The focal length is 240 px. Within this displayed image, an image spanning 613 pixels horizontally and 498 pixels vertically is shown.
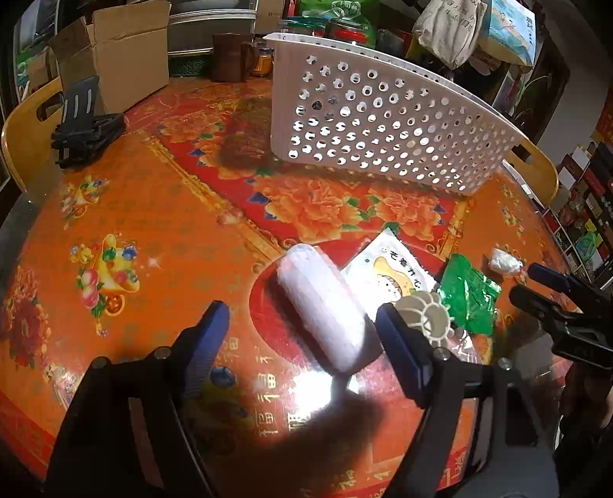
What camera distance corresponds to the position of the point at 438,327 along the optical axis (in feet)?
0.370

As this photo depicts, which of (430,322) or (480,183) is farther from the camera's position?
(480,183)

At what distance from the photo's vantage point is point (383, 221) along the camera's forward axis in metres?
0.207

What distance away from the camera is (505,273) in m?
0.179

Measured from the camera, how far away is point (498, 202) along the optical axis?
0.295 metres

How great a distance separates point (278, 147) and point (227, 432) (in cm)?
21.9

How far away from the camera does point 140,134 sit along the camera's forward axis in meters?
0.230

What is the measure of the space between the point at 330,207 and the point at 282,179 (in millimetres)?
51

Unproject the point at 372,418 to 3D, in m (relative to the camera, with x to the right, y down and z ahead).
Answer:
(0.039, 0.099, 0.112)

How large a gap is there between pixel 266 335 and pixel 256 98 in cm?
36.4

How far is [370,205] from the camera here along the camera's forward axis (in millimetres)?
217

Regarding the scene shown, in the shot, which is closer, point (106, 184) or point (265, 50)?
point (106, 184)

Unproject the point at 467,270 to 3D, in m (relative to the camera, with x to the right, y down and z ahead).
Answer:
(0.137, 0.019, 0.171)

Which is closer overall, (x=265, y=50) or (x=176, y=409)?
(x=176, y=409)

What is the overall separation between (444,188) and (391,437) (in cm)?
25.8

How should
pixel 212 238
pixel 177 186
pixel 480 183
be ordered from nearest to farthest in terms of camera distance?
1. pixel 212 238
2. pixel 177 186
3. pixel 480 183

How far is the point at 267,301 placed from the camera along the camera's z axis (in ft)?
0.477

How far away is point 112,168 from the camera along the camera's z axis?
7.37 inches

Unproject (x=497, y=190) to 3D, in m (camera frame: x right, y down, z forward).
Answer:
(0.348, -0.103, 0.325)

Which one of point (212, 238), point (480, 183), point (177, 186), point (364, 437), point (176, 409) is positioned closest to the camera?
point (176, 409)

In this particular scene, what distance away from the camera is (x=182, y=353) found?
0.234 feet

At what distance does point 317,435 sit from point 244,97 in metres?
0.431

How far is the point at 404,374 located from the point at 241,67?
53.0 cm
